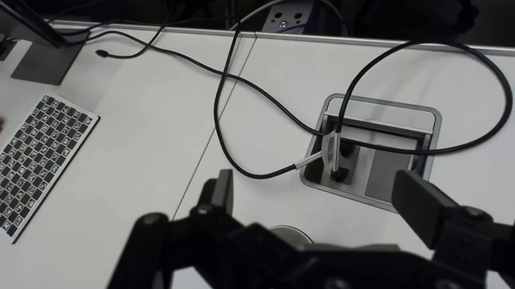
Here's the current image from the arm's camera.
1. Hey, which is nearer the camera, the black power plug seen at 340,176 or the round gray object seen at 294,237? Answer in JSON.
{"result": "round gray object"}
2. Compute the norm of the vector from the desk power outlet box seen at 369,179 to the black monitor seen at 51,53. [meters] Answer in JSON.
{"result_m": 0.82}
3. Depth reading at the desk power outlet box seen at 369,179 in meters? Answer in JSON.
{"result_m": 0.40}
